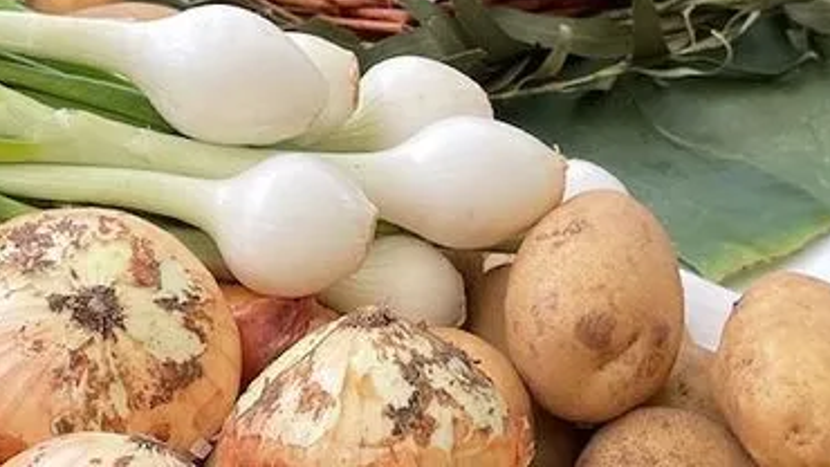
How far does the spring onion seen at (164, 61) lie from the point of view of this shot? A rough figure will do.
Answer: 94 cm
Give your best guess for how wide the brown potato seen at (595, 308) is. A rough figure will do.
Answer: 6 cm
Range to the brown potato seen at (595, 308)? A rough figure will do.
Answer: 91 cm
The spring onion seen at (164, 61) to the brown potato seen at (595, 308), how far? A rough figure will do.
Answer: 18 cm
